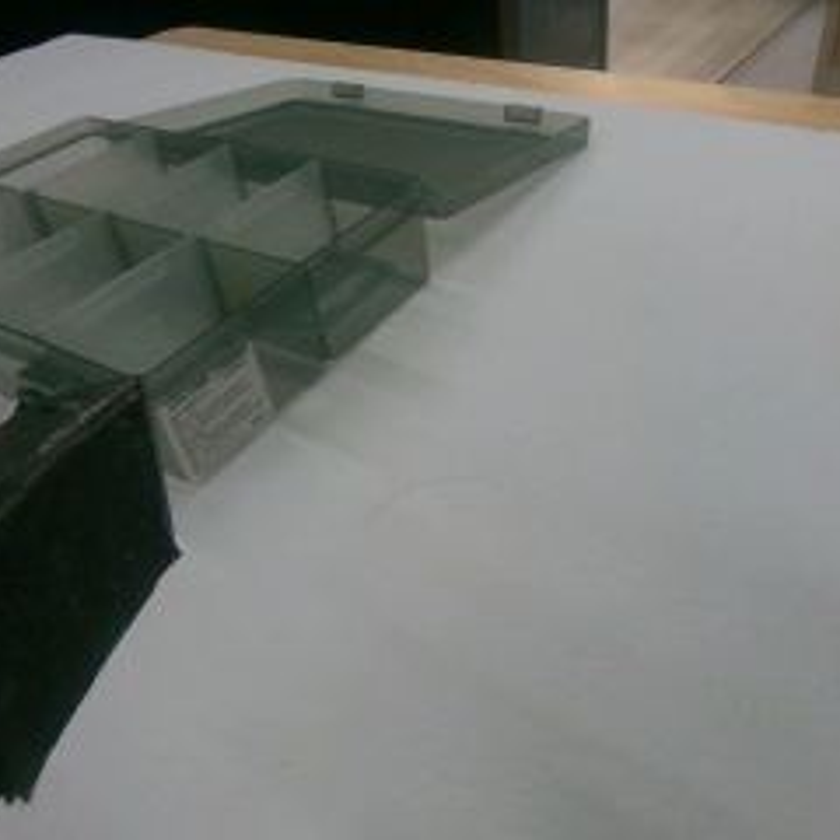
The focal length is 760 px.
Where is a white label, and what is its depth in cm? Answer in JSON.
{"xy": [215, 411], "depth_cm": 22.0}
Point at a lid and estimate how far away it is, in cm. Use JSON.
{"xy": [470, 148], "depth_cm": 38.8}
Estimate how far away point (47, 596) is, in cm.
6.7
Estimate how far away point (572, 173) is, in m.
0.363
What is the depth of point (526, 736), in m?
0.162
